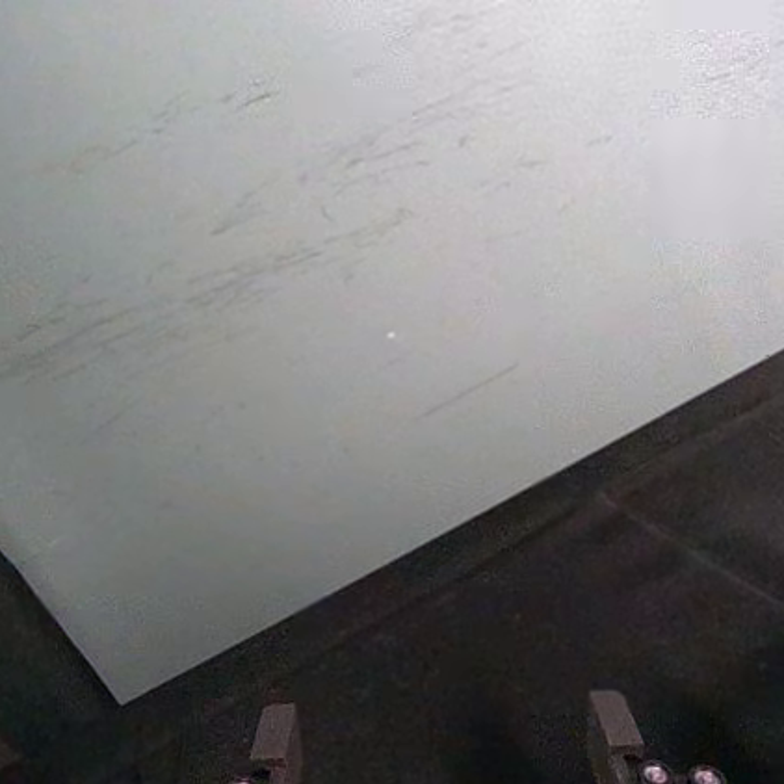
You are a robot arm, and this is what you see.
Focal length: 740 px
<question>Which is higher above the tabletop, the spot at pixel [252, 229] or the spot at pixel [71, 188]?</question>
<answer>spot at pixel [71, 188]</answer>
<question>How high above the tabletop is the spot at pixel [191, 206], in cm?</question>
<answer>15.3</answer>
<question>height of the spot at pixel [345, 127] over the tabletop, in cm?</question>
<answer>16.9</answer>
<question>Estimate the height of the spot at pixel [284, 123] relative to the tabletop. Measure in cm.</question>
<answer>18.9</answer>
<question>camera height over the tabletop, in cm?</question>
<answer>27.9</answer>
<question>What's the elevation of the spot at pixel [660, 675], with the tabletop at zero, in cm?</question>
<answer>0.0</answer>
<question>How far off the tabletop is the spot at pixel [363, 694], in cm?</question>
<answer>0.0</answer>
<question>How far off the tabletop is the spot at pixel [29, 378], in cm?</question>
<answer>7.6</answer>
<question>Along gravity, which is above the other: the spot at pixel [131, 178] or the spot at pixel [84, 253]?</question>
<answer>spot at pixel [131, 178]</answer>
